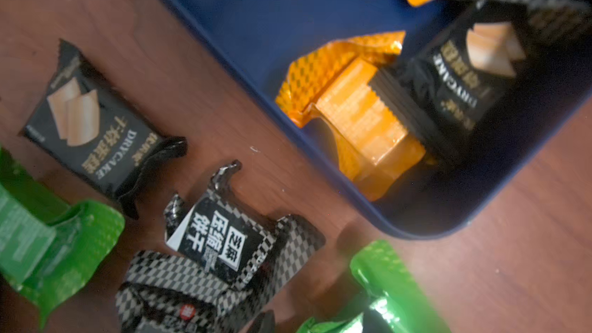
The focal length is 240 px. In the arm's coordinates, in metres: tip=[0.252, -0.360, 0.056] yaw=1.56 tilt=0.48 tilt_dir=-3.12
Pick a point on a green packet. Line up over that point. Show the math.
Green packet: at (51, 240)
Where the gripper would land: (322, 278)
Offset right in the picture ≈ -0.136 m
Offset up in the picture ≈ 0.024 m
Picture right, in the arm's axes = (cos(yaw), sin(yaw)) = (cos(1.56), sin(1.56)) = (0.011, 1.000)
Picture up, in the arm's axes = (-sin(yaw), cos(yaw)) = (-1.000, 0.011)
Move = offset right × picture right + offset up × picture up = -0.136 × (0.011, 1.000) + 0.024 × (-1.000, 0.011) = (-0.025, -0.136) m
Goal = tip + move = (0.252, -0.360) + (-0.025, -0.136) = (0.227, -0.496) m
Length of the move = √((-0.025)² + (-0.136)²) = 0.138 m
Lined up before moving (within 0.02 m)? 0.138 ≥ 0.02, so no
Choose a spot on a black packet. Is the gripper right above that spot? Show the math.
Black packet: at (86, 126)
Where the gripper would land: (322, 278)
Offset right in the picture ≈ -0.124 m
Offset up in the picture ≈ 0.079 m
Picture right, in the arm's axes = (cos(yaw), sin(yaw)) = (cos(1.56), sin(1.56)) = (0.011, 1.000)
Picture up, in the arm's axes = (-sin(yaw), cos(yaw)) = (-1.000, 0.011)
Move = offset right × picture right + offset up × picture up = -0.124 × (0.011, 1.000) + 0.079 × (-1.000, 0.011) = (-0.080, -0.123) m
Goal = tip + move = (0.252, -0.360) + (-0.080, -0.123) = (0.172, -0.483) m
Length of the move = √((-0.080)² + (-0.123)²) = 0.147 m
Lined up (within 0.02 m)? 0.147 ≥ 0.02, so no
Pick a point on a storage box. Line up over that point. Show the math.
Storage box: at (260, 14)
Where the gripper would land: (322, 278)
Offset right in the picture ≈ -0.035 m
Offset up in the picture ≈ 0.140 m
Picture right, in the arm's axes = (cos(yaw), sin(yaw)) = (cos(1.56), sin(1.56)) = (0.011, 1.000)
Picture up, in the arm's axes = (-sin(yaw), cos(yaw)) = (-1.000, 0.011)
Move = offset right × picture right + offset up × picture up = -0.035 × (0.011, 1.000) + 0.140 × (-1.000, 0.011) = (-0.140, -0.033) m
Goal = tip + move = (0.252, -0.360) + (-0.140, -0.033) = (0.112, -0.393) m
Length of the move = √((-0.140)² + (-0.033)²) = 0.144 m
Lined up before moving (within 0.02 m)? 0.144 ≥ 0.02, so no
